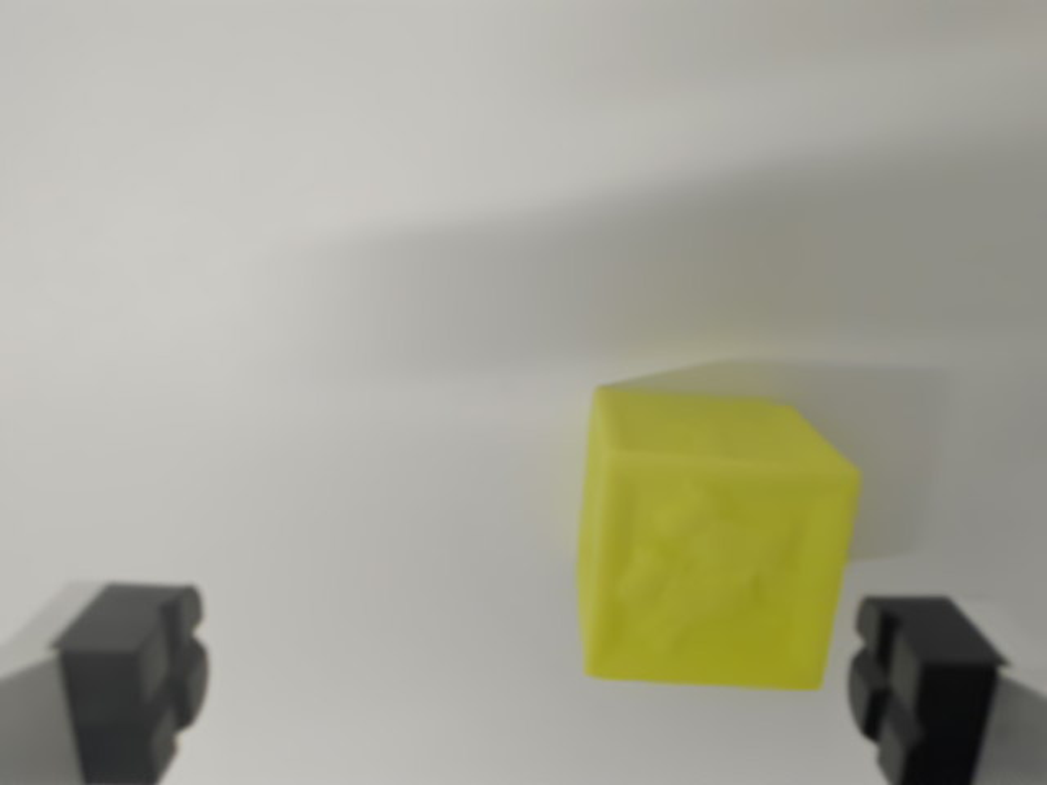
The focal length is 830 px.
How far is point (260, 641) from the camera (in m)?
0.245
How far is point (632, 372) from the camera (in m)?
0.220
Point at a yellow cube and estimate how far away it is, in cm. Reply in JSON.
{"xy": [717, 515], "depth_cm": 17.5}
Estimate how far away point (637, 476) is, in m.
0.171
